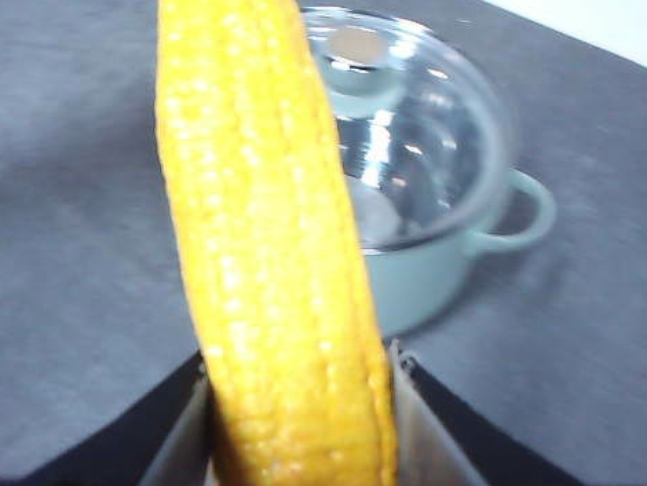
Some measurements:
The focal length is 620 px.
Prompt: how far apart the yellow corn at x=260, y=251 and the pot at x=452, y=256
Response: It comes to 30.4 centimetres.

Prompt: Does the pot at x=452, y=256 appear deeper in the image than the yellow corn at x=260, y=251? Yes or no?
Response: Yes.

Prompt: Out of the surface at x=631, y=179 and the surface at x=205, y=4, which one is the farther away?
Response: Probably the surface at x=631, y=179.

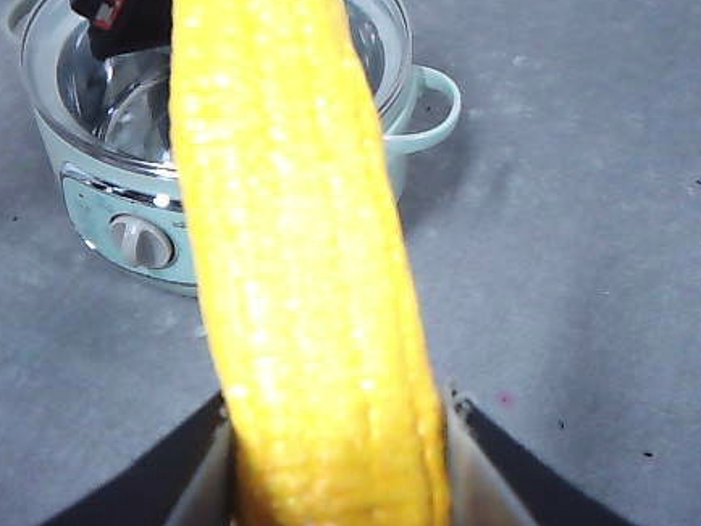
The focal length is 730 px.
Prompt: how far apart the pot at x=120, y=200 and the yellow corn at x=291, y=208
Response: It comes to 31.9 centimetres.

Prompt: Does the pot at x=120, y=200 appear deeper in the image than the surface at x=398, y=379? Yes or no?
Response: Yes.

Prompt: Out of the yellow corn at x=291, y=208 and the surface at x=134, y=417, which one is the farther away?
Response: Probably the surface at x=134, y=417.

